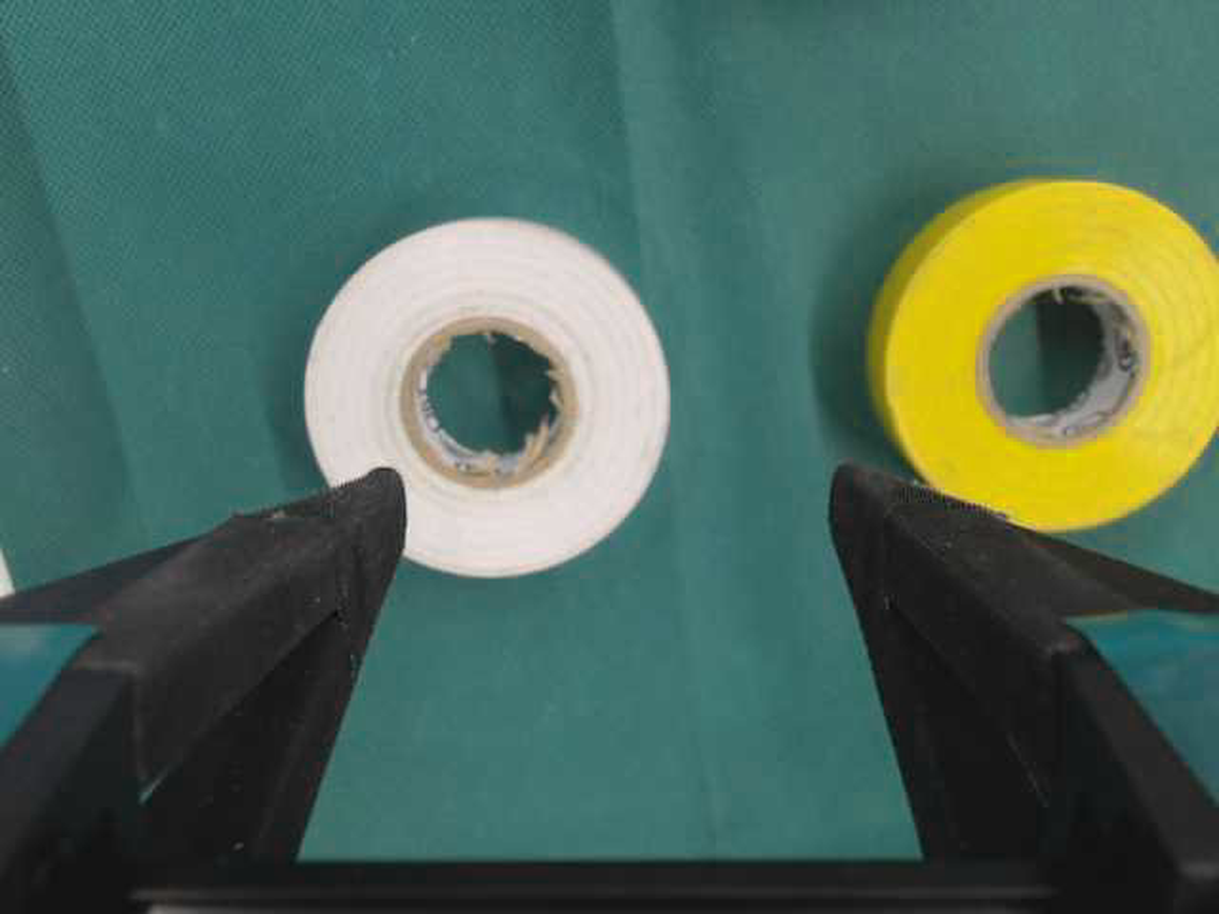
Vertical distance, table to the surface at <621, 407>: 2 centimetres
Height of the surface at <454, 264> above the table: 2 centimetres
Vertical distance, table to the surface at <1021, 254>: 2 centimetres
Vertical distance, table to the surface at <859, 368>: 0 centimetres
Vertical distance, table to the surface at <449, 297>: 2 centimetres
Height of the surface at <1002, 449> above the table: 2 centimetres
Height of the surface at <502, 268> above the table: 2 centimetres
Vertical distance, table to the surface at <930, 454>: 2 centimetres
